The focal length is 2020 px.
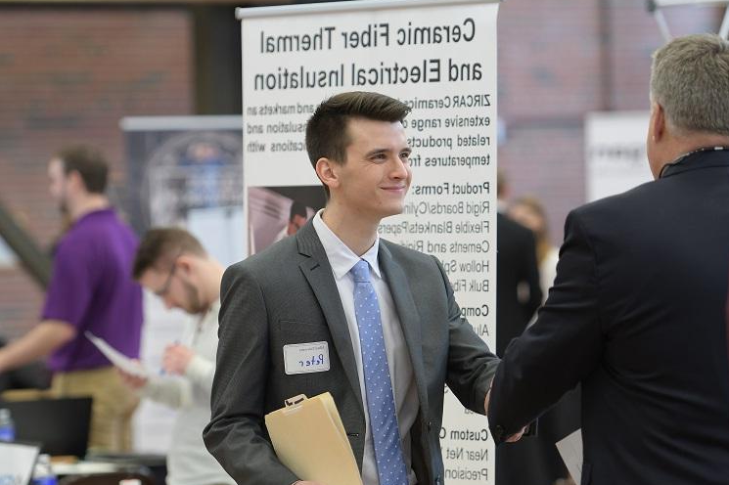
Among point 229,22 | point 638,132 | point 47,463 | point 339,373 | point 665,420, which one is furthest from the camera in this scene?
point 229,22

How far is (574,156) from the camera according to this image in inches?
715

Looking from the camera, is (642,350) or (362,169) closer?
(642,350)

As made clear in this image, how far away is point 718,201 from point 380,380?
0.99 m

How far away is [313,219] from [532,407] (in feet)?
2.92

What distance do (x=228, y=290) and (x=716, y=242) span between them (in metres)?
1.19

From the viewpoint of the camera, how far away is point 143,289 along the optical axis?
1098 cm

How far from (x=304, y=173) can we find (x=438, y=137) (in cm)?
55

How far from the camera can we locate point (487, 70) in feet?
18.8

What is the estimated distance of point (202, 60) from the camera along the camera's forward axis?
16.4m

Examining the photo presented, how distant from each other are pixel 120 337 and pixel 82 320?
26 cm

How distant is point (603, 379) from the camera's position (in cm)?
367

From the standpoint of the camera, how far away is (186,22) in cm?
1804

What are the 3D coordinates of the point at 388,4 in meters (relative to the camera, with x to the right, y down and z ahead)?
(0.07, -0.70, 5.93)

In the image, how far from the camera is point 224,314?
4.24 meters

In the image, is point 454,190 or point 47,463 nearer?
point 454,190

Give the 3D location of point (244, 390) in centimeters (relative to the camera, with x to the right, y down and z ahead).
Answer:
(-25, 30, 411)

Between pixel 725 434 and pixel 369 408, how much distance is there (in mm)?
994

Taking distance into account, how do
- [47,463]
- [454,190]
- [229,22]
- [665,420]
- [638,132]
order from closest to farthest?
[665,420] < [454,190] < [47,463] < [638,132] < [229,22]

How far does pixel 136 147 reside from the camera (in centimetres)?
1313

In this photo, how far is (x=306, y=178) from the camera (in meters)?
6.25

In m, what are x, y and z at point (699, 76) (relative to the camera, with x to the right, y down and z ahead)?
(0.60, -0.30, 3.59)

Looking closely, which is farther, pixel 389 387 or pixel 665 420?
pixel 389 387
